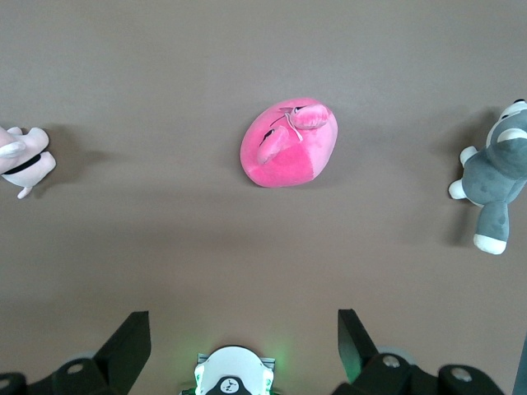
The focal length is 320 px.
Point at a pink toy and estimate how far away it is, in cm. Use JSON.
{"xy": [288, 146], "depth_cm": 51.1}
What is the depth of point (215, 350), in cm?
75.8
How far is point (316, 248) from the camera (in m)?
0.702
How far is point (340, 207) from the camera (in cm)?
68.4
